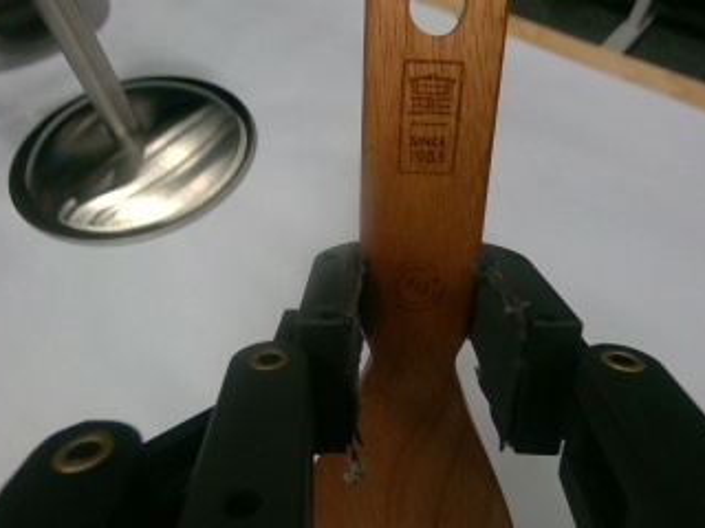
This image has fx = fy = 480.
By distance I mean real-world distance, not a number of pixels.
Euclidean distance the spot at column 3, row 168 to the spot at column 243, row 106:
150 millimeters
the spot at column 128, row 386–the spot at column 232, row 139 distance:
158 millimeters
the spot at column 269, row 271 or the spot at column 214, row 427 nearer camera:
the spot at column 214, row 427
